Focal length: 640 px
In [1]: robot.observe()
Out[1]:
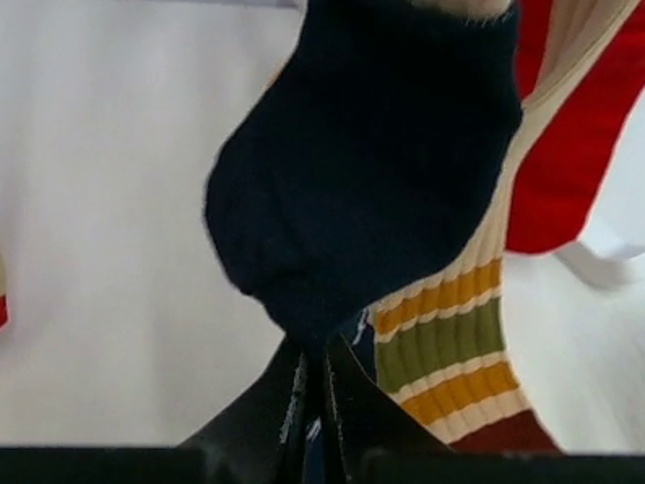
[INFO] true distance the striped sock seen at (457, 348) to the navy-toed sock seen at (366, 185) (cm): 21
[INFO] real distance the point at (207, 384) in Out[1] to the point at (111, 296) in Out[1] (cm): 7
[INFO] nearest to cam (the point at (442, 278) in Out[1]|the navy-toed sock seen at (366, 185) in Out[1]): navy-toed sock seen at (366, 185) in Out[1]
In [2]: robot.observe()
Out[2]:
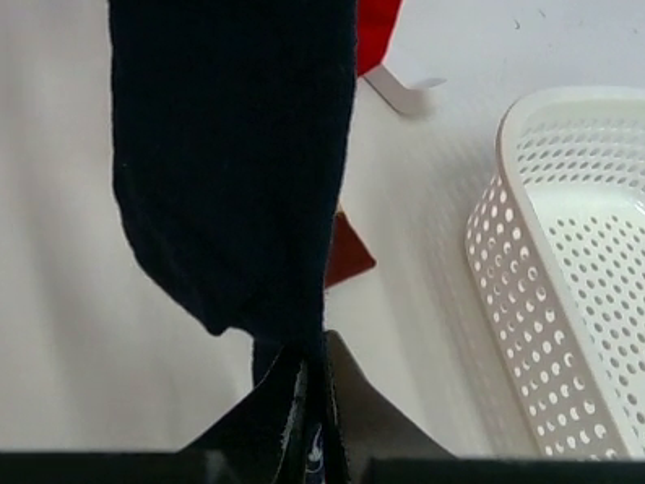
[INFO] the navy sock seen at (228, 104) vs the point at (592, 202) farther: point at (592, 202)
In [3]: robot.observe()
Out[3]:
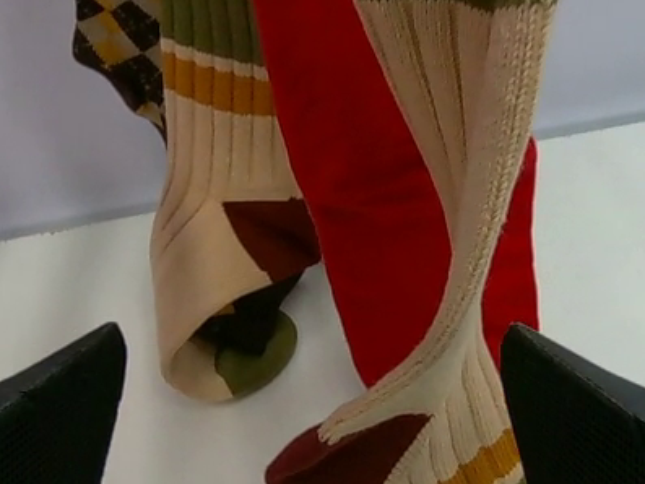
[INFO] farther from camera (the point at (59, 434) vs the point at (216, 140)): point at (216, 140)
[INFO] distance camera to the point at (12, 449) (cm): 9
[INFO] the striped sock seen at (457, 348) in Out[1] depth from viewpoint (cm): 31
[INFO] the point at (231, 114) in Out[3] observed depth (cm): 27
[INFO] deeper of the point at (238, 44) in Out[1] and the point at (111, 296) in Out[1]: point at (238, 44) in Out[1]
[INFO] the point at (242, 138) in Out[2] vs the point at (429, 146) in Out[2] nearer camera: point at (242, 138) in Out[2]
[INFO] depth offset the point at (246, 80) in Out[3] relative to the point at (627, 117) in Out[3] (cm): -21
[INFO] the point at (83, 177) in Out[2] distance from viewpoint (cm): 34
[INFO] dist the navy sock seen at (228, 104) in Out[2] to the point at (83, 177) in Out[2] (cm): 25
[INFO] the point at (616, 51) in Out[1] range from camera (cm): 27
